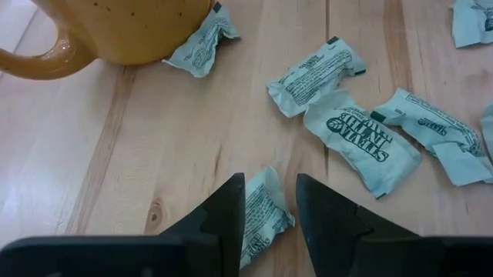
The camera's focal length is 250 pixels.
(1) Sorting the packet at (380, 155) and the yellow mug by pixel x in descending order, which comes first, the yellow mug or the packet at (380, 155)?
Solution: The packet
(2) From the camera's view, which way would the yellow mug have to be slid to move it toward the gripper, right or left?
Solution: Right
(3) After flipping this image so top swaps with bottom, is the packet at (380, 155) on the right or left?
Solution: Right
